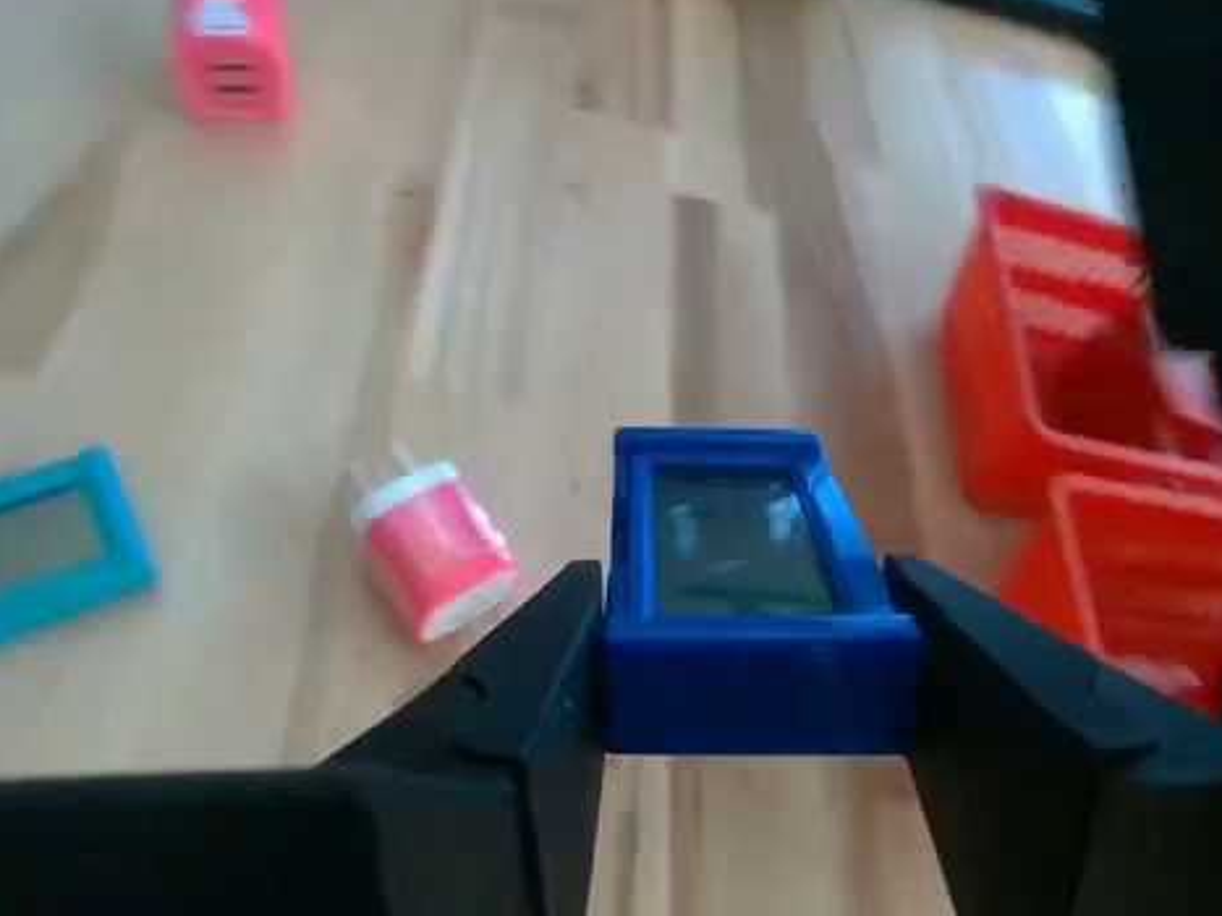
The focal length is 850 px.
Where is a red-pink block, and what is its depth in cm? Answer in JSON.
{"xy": [231, 77], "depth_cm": 28.7}
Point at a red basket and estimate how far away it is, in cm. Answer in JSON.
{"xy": [1178, 579], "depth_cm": 27.2}
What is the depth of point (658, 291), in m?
0.313
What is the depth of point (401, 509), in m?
0.209
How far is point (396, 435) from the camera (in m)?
0.253
